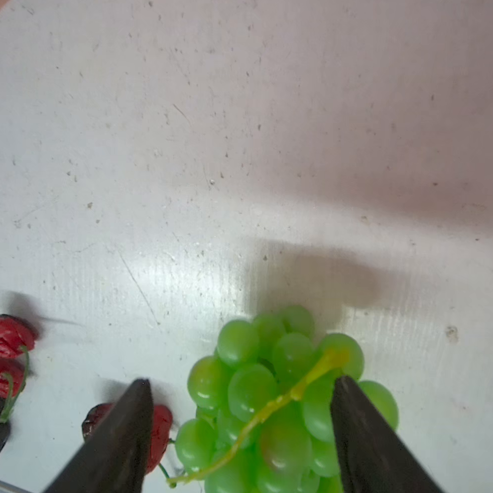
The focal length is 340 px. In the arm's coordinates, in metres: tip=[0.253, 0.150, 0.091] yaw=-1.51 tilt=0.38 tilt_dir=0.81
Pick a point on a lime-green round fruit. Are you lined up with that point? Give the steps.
Lime-green round fruit: at (236, 348)
Spot straight below the gripper: (280, 279)
Error right in the picture ≈ -0.011 m
Error up in the picture ≈ -0.010 m
Picture right, in the arm's axes = (cos(yaw), sin(yaw)) = (cos(-1.51), sin(-1.51)) = (0.061, -0.998)
Picture up, in the arm's axes = (-sin(yaw), cos(yaw)) = (0.998, 0.061)
Move = error right · picture right + error up · picture up = -0.011 · (0.061, -0.998) + (-0.010) · (0.998, 0.061) = (-0.011, 0.010) m
New position = tip + move = (0.253, 0.150) + (-0.011, 0.010) = (0.242, 0.160) m
Length of the move = √((-0.011)² + 0.010²) = 0.015 m
Lined up (within 0.02 m)? 0.015 < 0.02, so yes
